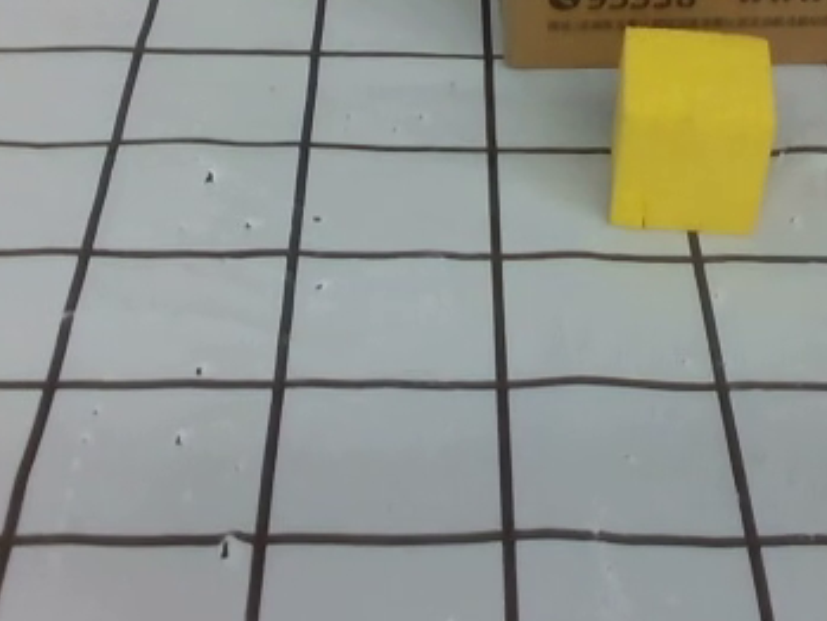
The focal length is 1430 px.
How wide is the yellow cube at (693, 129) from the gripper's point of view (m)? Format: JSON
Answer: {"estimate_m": 0.037}
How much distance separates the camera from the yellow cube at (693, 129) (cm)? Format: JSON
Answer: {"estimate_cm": 33.6}
